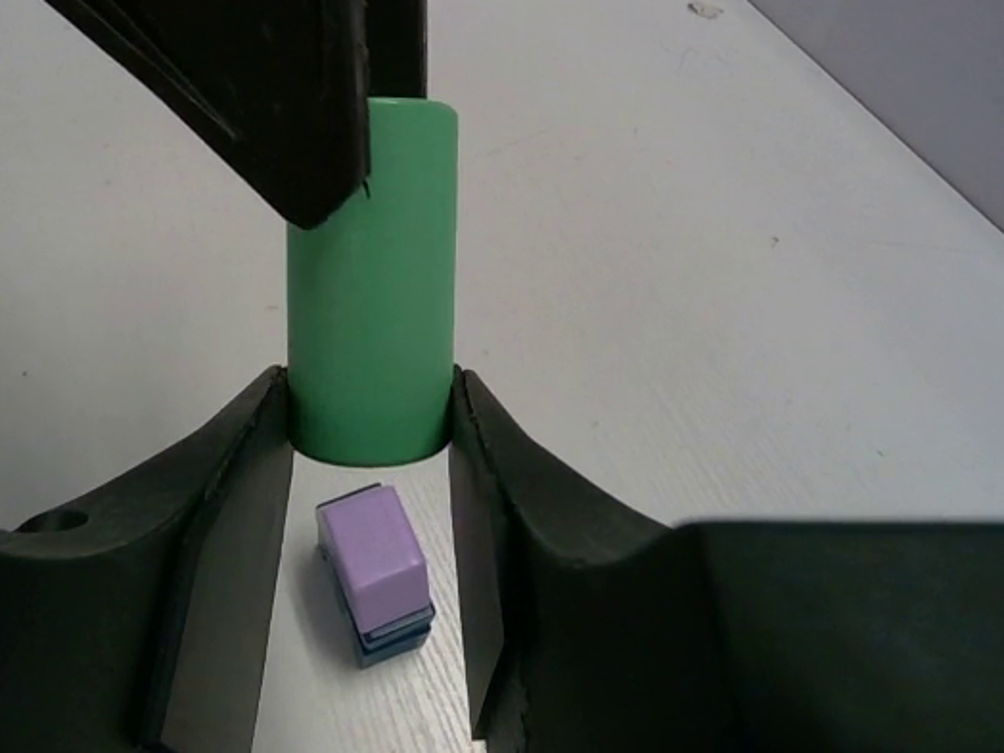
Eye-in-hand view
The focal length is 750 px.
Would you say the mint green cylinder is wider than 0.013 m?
Yes
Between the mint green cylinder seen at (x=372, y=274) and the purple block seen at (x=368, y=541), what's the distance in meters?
0.189
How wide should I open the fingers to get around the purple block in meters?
0.032
